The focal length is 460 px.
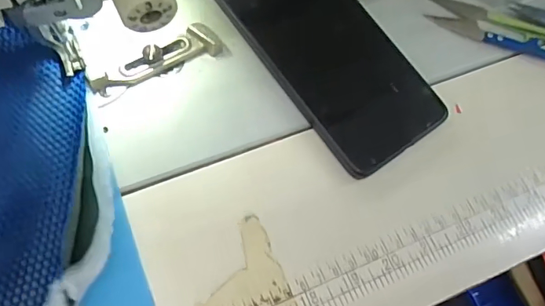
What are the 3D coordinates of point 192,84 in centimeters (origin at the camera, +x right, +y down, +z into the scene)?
(-5.0, -4.3, 28.9)

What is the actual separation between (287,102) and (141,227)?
0.374 feet

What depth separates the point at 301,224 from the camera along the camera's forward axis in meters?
0.264

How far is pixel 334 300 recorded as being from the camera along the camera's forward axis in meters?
0.251

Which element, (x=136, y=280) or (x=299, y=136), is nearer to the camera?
(x=136, y=280)

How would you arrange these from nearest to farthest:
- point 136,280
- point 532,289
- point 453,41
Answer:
1. point 136,280
2. point 453,41
3. point 532,289

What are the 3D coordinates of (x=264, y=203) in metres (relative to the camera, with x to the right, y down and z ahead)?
(-0.005, 0.029, 0.266)

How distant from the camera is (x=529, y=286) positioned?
49.9 centimetres

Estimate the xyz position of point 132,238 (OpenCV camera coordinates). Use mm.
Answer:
(-76, 46, 247)

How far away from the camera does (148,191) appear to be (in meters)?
0.259

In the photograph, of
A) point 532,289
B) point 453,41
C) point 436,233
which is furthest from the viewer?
point 532,289

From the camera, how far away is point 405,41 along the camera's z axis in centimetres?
30.6

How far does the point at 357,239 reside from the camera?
0.266m

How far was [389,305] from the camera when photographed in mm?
538

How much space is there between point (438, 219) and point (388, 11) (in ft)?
0.461

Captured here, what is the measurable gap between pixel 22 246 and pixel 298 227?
0.477 ft

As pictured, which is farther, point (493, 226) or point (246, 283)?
point (493, 226)

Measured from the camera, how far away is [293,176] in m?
0.274

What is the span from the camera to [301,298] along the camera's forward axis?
0.817 ft

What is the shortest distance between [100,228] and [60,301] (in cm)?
4.4

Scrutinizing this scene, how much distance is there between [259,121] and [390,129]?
0.079 m

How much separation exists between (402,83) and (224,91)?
0.361ft

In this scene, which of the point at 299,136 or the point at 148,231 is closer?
the point at 148,231
